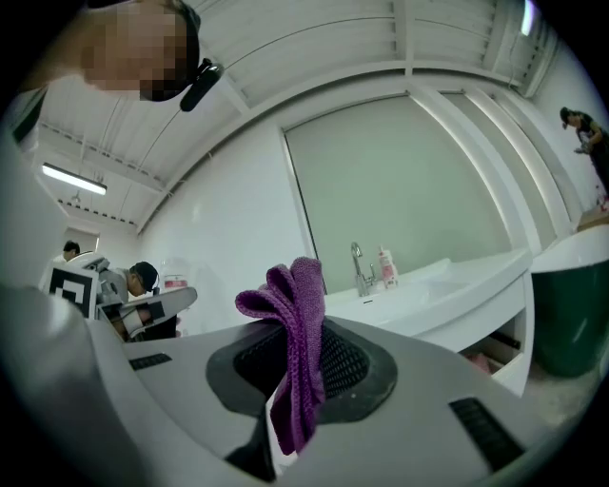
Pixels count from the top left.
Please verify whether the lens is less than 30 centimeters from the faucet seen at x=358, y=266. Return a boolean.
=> False
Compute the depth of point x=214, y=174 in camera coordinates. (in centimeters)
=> Approx. 139.0 centimeters
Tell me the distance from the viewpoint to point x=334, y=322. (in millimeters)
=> Approx. 87 millimeters
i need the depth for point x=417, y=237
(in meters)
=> Approx. 0.790 meters
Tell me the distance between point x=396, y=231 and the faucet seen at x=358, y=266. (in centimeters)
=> Approx. 41.6 centimeters
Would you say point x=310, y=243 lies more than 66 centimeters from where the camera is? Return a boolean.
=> True
